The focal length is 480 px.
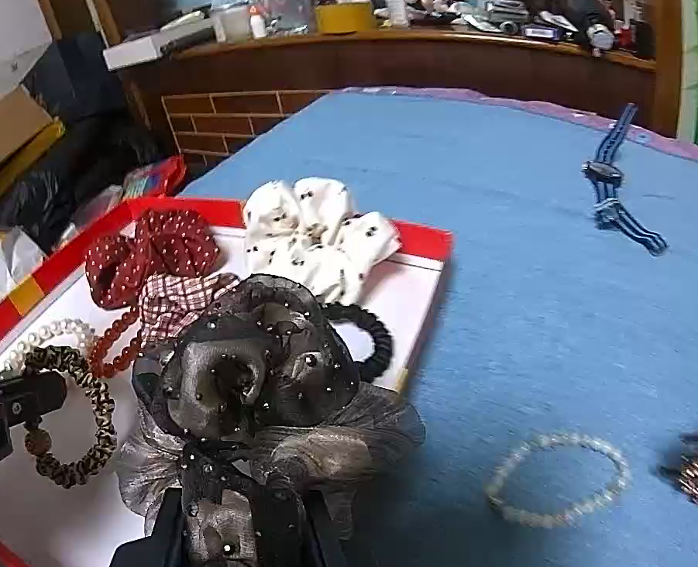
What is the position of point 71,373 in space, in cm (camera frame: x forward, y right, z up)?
(18.8, -12.6, -3.8)

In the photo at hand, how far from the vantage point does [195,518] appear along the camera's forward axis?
8.5 centimetres

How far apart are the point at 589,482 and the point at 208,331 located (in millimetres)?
176

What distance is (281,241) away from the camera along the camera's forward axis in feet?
0.906

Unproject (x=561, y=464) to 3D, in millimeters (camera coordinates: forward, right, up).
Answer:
(189, 100, -74)

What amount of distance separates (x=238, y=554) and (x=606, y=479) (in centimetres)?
17.6

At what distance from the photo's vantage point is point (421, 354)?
0.249m

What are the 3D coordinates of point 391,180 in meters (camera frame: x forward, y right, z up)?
(0.424, 0.041, 0.094)

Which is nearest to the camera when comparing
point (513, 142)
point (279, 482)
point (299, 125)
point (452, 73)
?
point (279, 482)

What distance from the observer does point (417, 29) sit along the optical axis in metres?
0.739

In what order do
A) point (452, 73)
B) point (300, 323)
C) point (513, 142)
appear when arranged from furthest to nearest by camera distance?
point (452, 73) → point (513, 142) → point (300, 323)

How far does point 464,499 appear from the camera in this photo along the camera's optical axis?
0.590 ft

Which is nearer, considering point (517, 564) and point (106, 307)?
point (517, 564)

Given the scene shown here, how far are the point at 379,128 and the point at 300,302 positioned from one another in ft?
1.529

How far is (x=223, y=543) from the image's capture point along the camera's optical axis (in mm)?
82

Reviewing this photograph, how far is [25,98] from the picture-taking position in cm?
84.1

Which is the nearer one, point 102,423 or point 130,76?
point 102,423

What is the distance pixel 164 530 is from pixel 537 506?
0.512 ft

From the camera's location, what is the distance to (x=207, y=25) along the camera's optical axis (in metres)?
0.975

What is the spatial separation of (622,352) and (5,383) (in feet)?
1.038

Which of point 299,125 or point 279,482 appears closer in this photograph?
point 279,482

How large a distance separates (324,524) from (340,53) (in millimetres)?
860

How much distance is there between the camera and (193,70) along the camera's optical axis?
98.8cm
